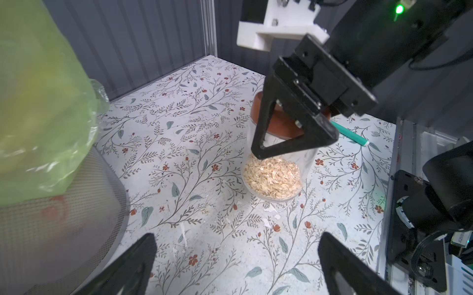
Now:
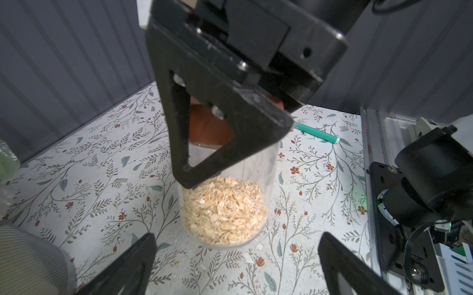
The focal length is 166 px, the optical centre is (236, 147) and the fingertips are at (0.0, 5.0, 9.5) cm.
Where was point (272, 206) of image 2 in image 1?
[303, 183]
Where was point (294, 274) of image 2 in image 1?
[305, 245]
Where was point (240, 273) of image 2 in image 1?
[258, 232]
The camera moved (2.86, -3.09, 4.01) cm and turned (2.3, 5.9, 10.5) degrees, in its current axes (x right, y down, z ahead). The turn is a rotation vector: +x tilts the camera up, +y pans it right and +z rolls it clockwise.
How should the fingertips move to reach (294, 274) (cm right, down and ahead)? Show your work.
Match in image 1: (305, 245)
Lens distortion: small
With the camera's turn undone = (305, 245) rotated by (-2.3, -5.9, -10.5) degrees = (304, 237)
Parallax in y = 237 - 274 = -37 px
Pixels from centre = 237 - 147 = 90 px
Depth = (focal length * move down - pixels from centre * move ahead) / parallax = (166 * (-3.09) - 90 * 4.01) / (-37) = (-512.94 - 360.9) / (-37) = -873.84 / (-37) = 23.6 cm
Right of the camera ≈ 8.3 cm
Down from the camera ≈ 17.0 cm
Offset = (right, down, depth) - fingertips = (8.3, 17.0, 23.6) - (0.0, 5.0, 9.5) = (8.3, 12.0, 14.1) cm
Between the fingers? no
